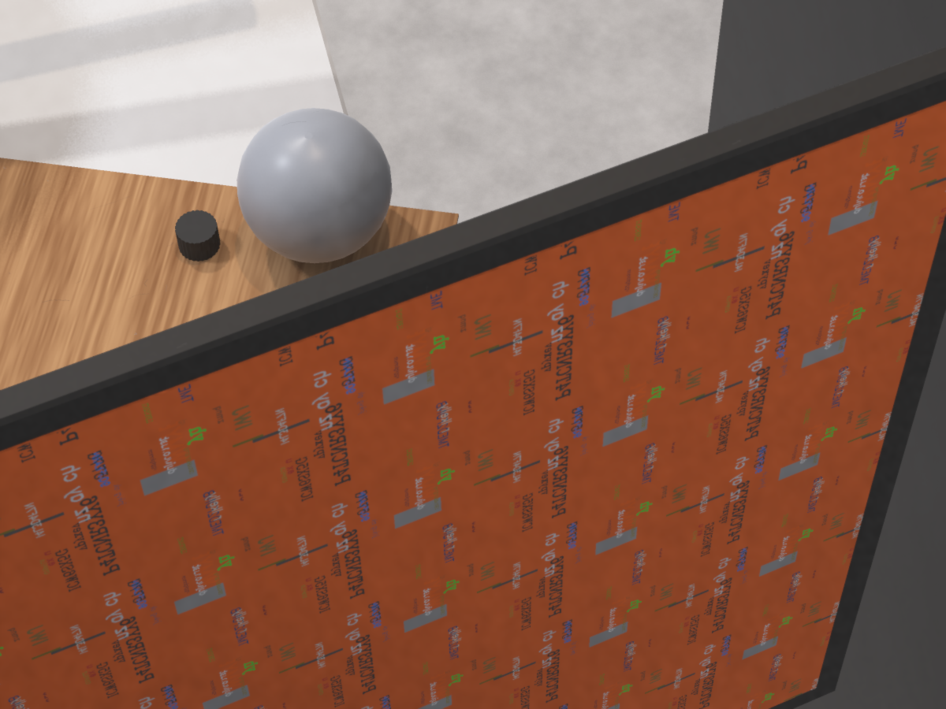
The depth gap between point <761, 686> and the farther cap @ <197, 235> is 22.9 cm.
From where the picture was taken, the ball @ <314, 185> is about 87.9 cm away.
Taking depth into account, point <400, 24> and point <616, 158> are 28.8 cm apart.
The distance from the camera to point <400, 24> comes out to 227.4 cm.
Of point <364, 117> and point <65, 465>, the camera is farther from point <364, 117>.
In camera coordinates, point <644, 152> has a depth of 217.2 cm.
